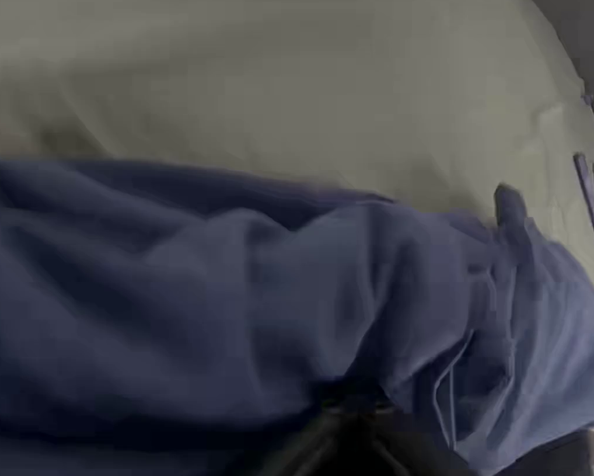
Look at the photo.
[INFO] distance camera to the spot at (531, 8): 579 mm
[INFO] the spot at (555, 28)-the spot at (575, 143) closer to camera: the spot at (575, 143)
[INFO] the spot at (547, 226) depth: 254 mm
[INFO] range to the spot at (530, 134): 281 mm
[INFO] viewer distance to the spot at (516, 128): 260 mm
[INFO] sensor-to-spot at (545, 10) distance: 657 mm
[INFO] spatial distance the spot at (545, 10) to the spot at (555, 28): 86 mm
